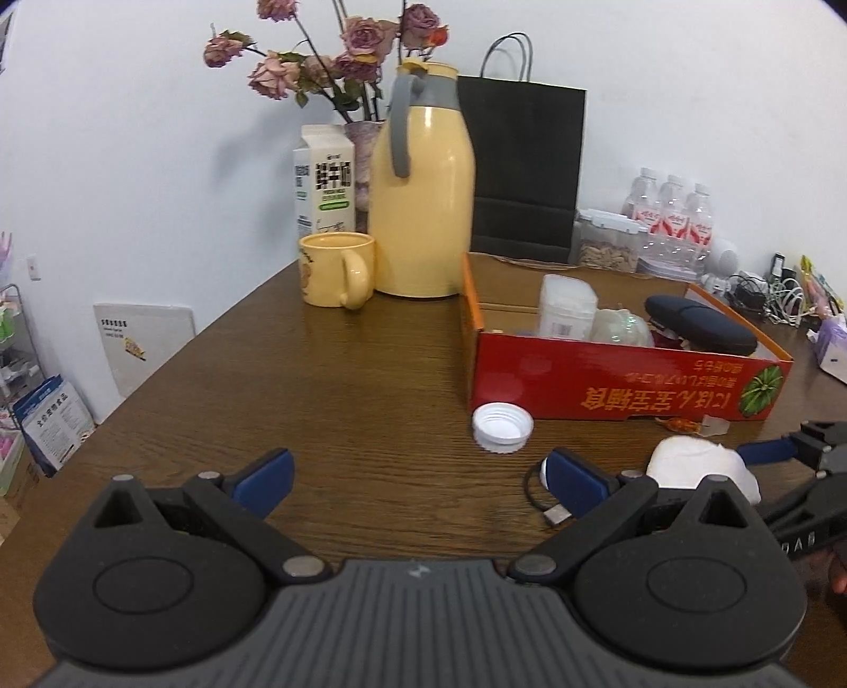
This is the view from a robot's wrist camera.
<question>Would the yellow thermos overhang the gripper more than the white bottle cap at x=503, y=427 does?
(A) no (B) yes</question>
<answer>B</answer>
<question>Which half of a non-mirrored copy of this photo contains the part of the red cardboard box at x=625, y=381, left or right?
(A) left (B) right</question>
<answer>B</answer>
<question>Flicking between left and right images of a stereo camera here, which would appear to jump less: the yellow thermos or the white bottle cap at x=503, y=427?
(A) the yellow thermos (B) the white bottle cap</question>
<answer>A</answer>
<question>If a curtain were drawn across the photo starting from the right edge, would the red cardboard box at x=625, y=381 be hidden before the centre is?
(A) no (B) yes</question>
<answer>B</answer>
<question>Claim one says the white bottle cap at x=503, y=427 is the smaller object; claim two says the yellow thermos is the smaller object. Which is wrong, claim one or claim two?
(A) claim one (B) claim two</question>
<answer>B</answer>
